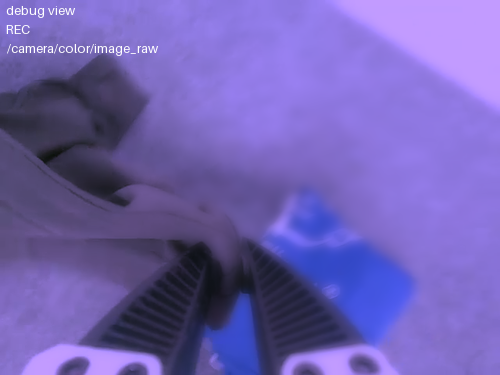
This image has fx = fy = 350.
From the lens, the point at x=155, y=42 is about three hundred forty-one millimetres away.
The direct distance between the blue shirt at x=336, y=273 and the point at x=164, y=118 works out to two hundred seventeen millimetres.
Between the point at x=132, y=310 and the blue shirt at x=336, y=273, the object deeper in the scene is the blue shirt at x=336, y=273.
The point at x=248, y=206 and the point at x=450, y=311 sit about two hundred seventy-one millimetres from each other.
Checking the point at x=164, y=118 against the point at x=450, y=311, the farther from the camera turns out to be the point at x=450, y=311.
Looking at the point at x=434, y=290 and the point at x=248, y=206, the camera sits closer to the point at x=248, y=206.
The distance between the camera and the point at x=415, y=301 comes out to three hundred ninety-five millimetres.
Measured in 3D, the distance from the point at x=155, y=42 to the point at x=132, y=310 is three hundred eleven millimetres.
